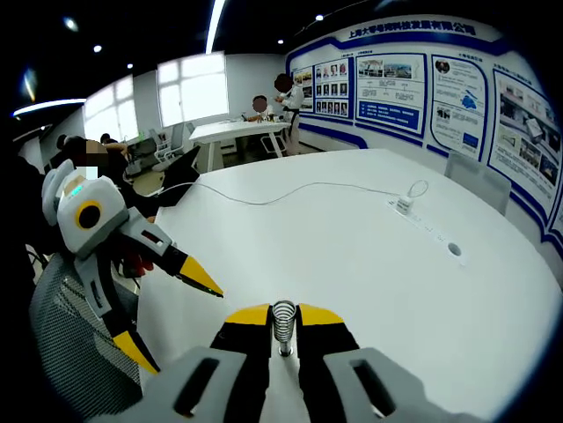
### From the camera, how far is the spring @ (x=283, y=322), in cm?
11.0

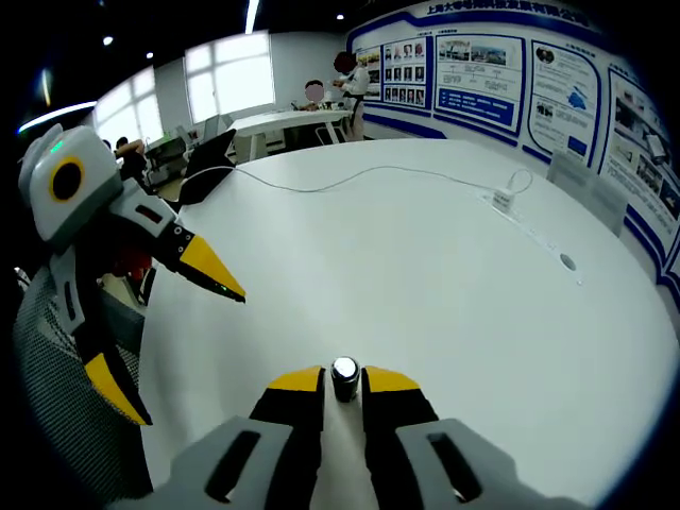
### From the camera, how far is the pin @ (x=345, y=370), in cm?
10.4

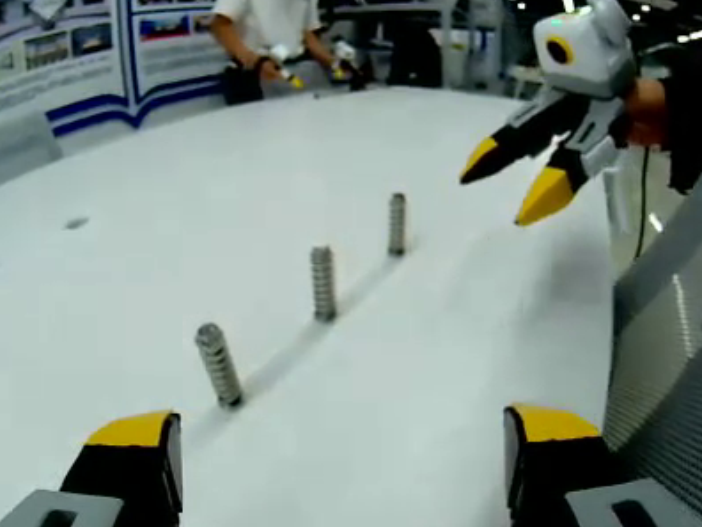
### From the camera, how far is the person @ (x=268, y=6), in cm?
121.5

